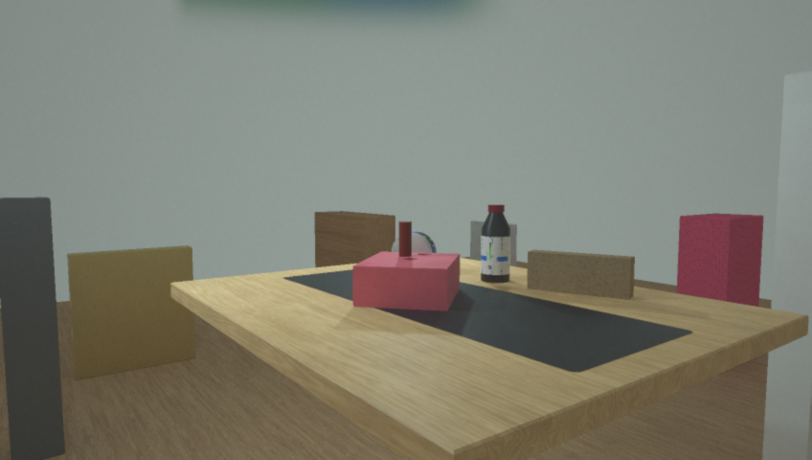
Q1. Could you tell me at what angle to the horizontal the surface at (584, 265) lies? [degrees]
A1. 90°

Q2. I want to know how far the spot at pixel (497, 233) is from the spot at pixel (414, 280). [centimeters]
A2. 26.2 cm

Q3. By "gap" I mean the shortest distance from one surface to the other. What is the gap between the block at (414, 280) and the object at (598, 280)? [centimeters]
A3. 11.6 cm

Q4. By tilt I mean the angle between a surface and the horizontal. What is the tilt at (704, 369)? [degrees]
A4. 90°

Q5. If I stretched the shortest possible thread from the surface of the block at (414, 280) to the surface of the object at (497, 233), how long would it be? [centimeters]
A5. 8.2 cm

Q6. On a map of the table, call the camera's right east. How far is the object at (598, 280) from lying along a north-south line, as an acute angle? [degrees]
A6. 57°

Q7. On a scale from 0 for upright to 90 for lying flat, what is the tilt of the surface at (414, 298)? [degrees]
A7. 0°

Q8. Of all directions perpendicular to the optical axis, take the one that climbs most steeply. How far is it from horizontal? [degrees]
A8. 85°

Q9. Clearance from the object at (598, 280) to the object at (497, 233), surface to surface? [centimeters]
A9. 5.2 cm

